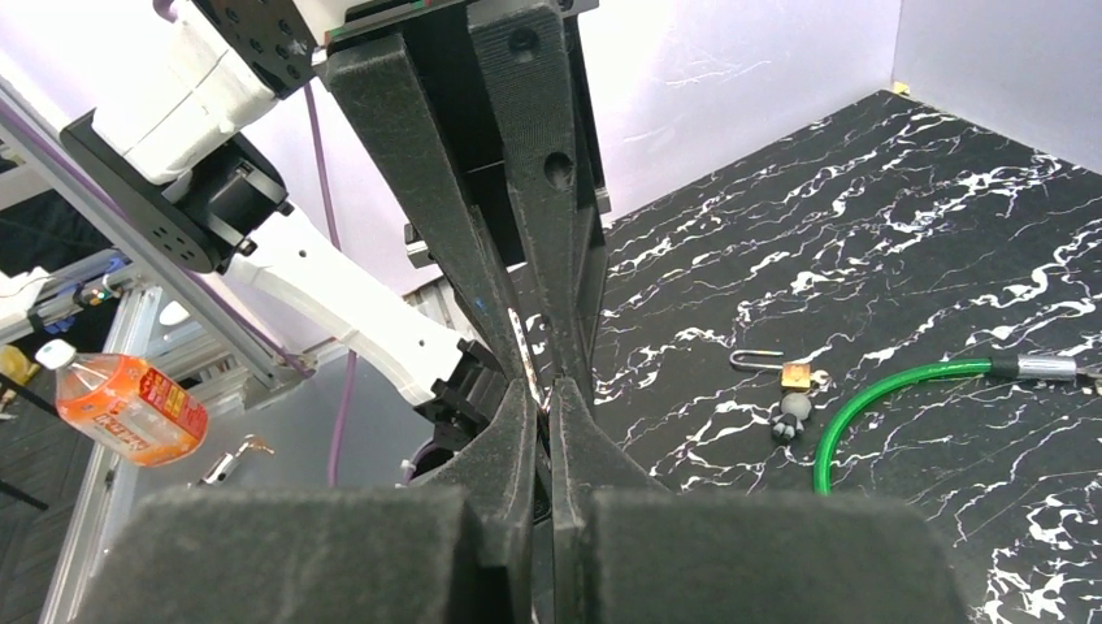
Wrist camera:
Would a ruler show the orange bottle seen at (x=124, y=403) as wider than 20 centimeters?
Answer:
no
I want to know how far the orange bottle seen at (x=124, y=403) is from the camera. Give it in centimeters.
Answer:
65
